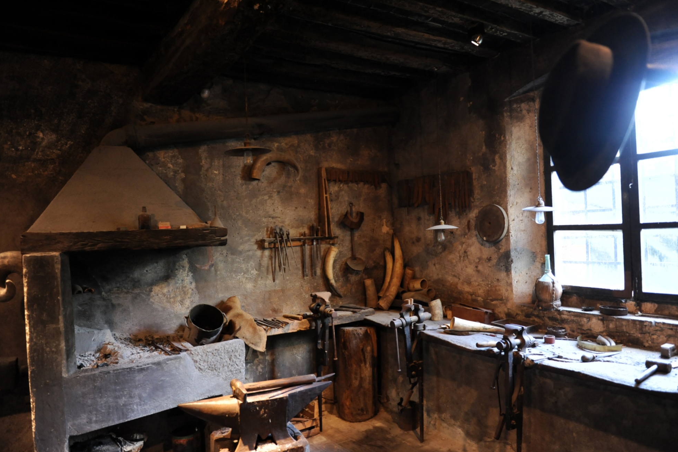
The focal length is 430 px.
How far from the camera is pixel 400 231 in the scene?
605cm

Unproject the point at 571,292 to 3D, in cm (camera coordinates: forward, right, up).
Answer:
(442, 242, -69)

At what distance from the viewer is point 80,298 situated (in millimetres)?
3989

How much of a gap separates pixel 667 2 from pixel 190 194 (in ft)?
15.3

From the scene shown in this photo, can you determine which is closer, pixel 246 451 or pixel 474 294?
pixel 246 451

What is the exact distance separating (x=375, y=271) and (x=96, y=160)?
3651 millimetres

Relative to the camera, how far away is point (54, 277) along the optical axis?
318 centimetres

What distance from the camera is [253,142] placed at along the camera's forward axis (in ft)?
16.6

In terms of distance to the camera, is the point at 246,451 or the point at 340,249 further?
the point at 340,249

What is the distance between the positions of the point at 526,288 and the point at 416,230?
1.62 metres

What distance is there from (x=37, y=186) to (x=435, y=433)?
15.4 feet

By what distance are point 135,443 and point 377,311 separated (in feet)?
9.92

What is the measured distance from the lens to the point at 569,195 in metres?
4.40

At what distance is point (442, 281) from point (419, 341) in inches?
43.7

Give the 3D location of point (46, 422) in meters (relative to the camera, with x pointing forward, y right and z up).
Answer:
(3.15, -2.15, -1.45)

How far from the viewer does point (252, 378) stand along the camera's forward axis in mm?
4850

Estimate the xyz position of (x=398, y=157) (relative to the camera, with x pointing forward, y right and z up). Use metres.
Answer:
(6.03, 0.84, 0.97)

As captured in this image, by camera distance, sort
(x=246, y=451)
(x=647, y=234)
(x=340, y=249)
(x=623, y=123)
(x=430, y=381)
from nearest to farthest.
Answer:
(x=623, y=123), (x=246, y=451), (x=647, y=234), (x=430, y=381), (x=340, y=249)

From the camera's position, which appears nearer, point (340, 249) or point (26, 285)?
point (26, 285)

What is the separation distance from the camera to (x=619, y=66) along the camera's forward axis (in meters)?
0.95

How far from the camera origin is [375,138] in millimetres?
6032

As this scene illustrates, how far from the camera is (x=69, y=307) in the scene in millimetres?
3318

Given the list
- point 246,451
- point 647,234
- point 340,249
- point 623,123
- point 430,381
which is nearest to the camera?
point 623,123
